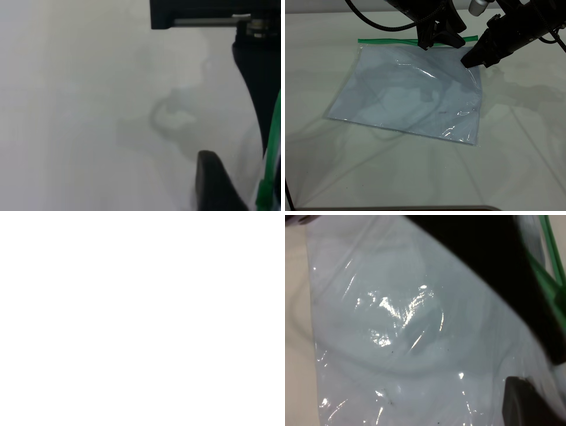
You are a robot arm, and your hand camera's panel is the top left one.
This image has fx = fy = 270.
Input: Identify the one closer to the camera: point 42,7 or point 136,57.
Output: Point 136,57
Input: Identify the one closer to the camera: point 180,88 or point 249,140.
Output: Point 249,140
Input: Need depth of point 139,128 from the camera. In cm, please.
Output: ~28.4 centimetres
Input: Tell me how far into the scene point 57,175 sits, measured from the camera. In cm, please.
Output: ~28.5 centimetres
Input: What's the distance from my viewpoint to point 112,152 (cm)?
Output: ~27.7 centimetres
